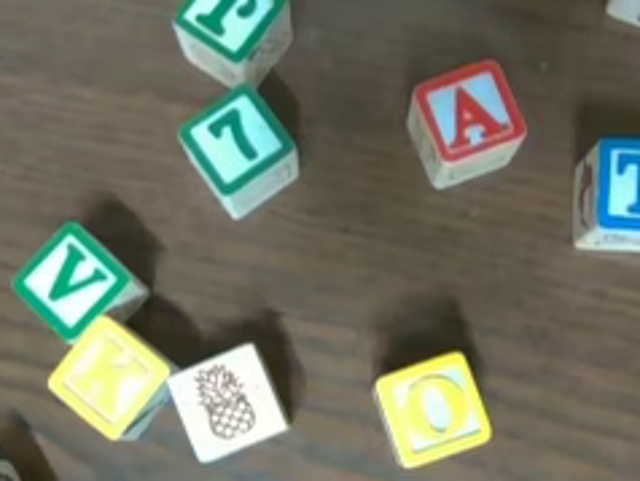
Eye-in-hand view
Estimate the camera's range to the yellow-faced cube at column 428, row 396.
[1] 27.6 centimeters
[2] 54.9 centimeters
1
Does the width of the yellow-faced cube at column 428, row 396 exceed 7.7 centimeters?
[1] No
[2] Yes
1
